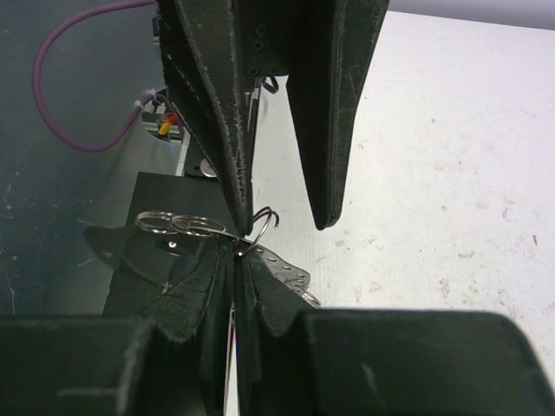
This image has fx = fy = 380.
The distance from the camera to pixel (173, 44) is 144 millimetres.
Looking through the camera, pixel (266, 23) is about 152 millimetres away.
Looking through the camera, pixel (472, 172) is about 508 millimetres away.
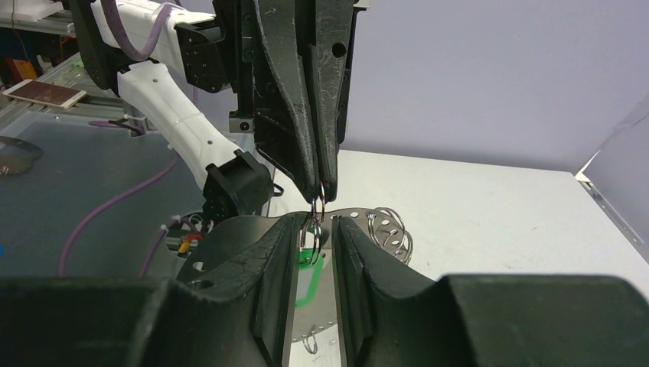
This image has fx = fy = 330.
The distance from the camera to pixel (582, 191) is 745 millimetres.
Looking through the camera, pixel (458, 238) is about 593 millimetres away.
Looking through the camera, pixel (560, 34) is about 593 millimetres away.
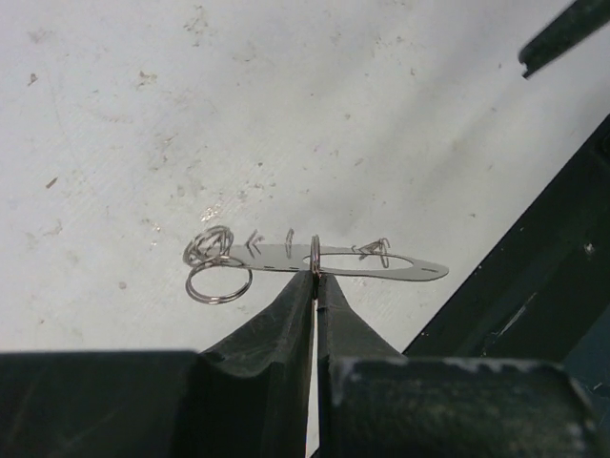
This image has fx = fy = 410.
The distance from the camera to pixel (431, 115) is 394 millimetres.
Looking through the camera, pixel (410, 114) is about 393 millimetres away.
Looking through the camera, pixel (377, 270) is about 393 millimetres away.
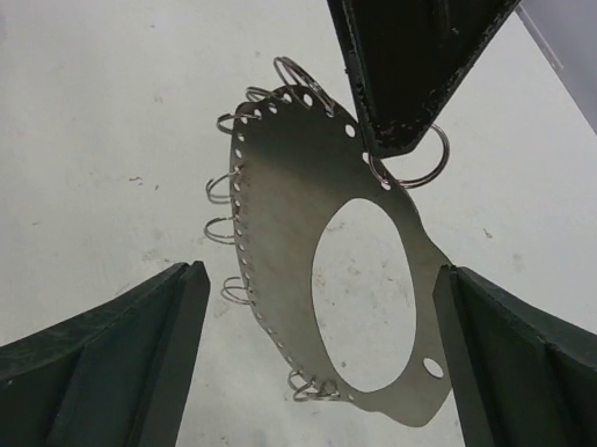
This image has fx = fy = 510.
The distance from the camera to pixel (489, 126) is 566 millimetres.
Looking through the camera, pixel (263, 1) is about 530 millimetres away.
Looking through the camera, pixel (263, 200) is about 173 millimetres away.
